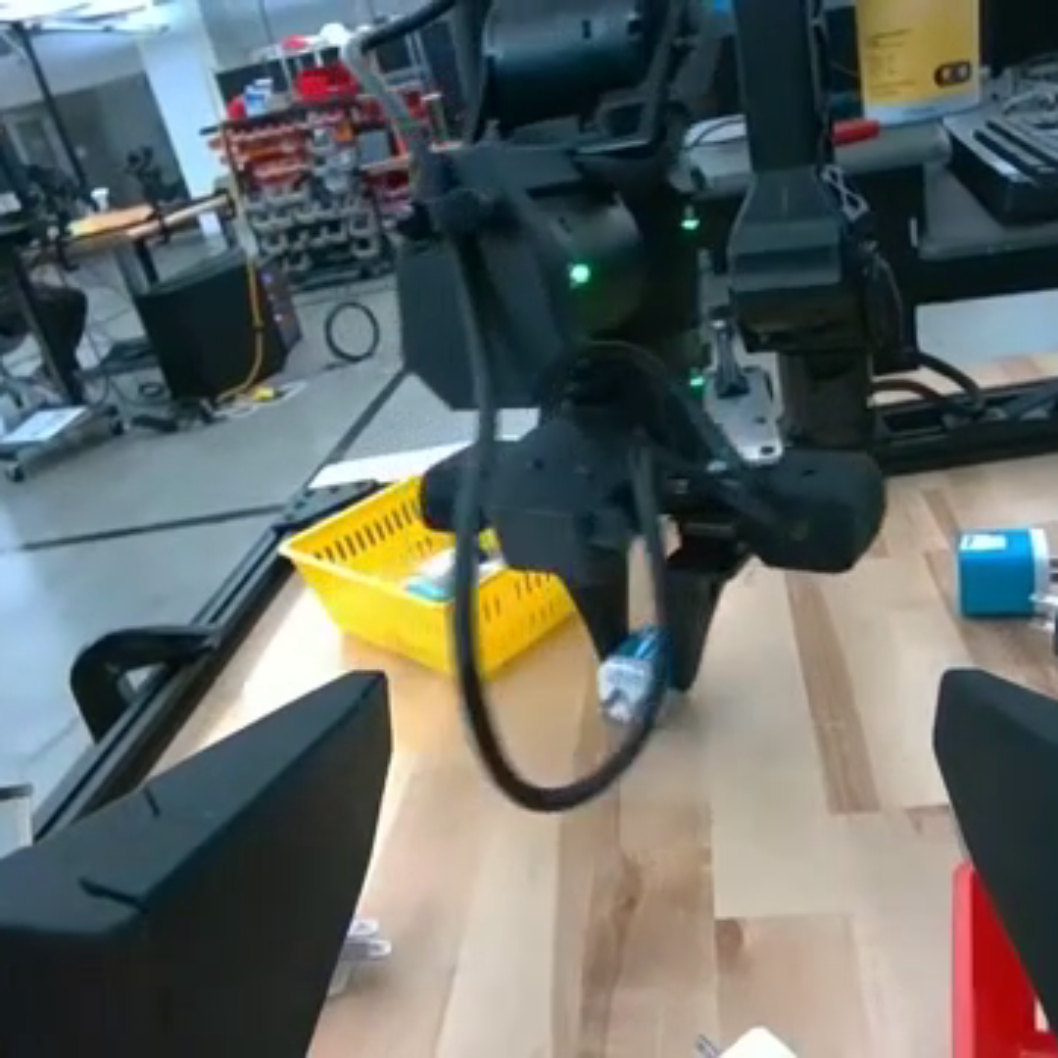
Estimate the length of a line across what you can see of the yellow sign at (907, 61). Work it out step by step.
Actual size ~ 10.6 cm
Endpoints: (859, 61), (980, 61)
Size in pixels = 980 - 859 = 121 px
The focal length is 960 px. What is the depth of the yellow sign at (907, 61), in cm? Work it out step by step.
Distance from the camera = focal length * actual size / size in pixels = 960 * 10.6 / 121 = 84.1 cm
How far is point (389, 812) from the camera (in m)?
0.396
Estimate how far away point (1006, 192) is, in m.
0.787
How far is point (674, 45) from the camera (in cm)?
29.9
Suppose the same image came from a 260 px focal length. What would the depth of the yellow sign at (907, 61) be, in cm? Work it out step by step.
Distance from the camera = focal length * actual size / size in pixels = 260 * 10.6 / 121 = 22.8 cm
